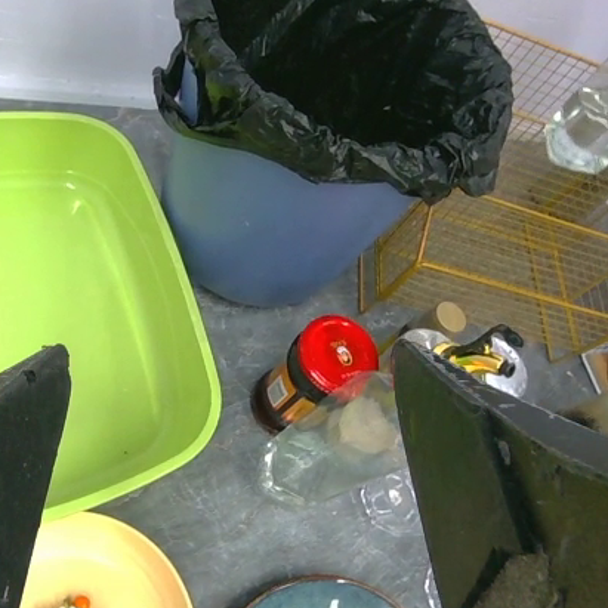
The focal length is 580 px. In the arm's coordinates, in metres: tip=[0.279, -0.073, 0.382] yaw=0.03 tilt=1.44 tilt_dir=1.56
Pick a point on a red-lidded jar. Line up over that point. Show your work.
Red-lidded jar: at (333, 349)
Where the gripper would land: (110, 554)
Gap right in the image ~ 0.145 m
Gap up in the image ~ 0.134 m
Image right, in the arm's axes = (cos(yaw), sin(yaw)) = (cos(0.03), sin(0.03)) = (1.000, 0.030)
Image up, in the arm's axes = (-sin(yaw), cos(yaw)) = (-0.030, 1.000)
Move = gap right * image right + gap up * image up = 0.145 * (1.000, 0.030) + 0.134 * (-0.030, 1.000) = (0.141, 0.138) m
New position = tip + move = (0.279, -0.073) + (0.141, 0.138) = (0.420, 0.065) m
Length of the move = sqrt(0.141**2 + 0.138**2) = 0.197 m
Lined up already (within 0.02 m)? 0.197 >= 0.02, so no
